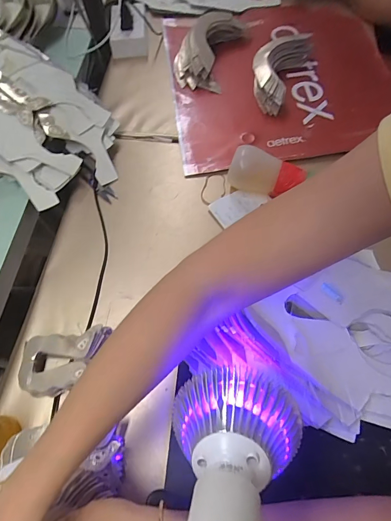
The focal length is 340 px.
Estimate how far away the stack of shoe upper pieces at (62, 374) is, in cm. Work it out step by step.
Opposite edges: (23, 349), (111, 333)
Physical span: about 11.0 cm
Span in pixels = sqrt((111 - 23)^2 + (349 - 333)^2) = 89 px
Distance from the camera = focal length * physical span / span in pixels = 340 * 11.0 / 89 = 42.0 cm
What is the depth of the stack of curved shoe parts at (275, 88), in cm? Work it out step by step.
Opposite edges: (308, 33), (263, 113)
Physical span: about 16.9 cm
Span in pixels = sqrt((308 - 263)^2 + (113 - 33)^2) = 92 px
Distance from the camera = focal length * physical span / span in pixels = 340 * 16.9 / 92 = 62.5 cm
